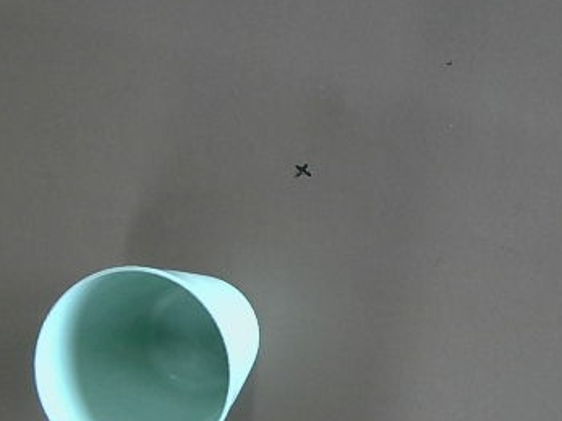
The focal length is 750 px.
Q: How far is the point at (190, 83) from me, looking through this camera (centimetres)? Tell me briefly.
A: The point at (190, 83) has a depth from the camera of 36.6 centimetres.
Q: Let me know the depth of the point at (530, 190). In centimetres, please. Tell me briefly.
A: The point at (530, 190) sits 33.2 centimetres from the camera.
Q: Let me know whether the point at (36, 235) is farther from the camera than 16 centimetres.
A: yes
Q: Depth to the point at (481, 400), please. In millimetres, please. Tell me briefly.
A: The distance between the lens and the point at (481, 400) is 337 millimetres.
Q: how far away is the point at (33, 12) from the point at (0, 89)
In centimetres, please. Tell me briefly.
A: The estimated distance from the point at (33, 12) to the point at (0, 89) is 4.1 centimetres.
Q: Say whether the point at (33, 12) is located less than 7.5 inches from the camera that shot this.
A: no
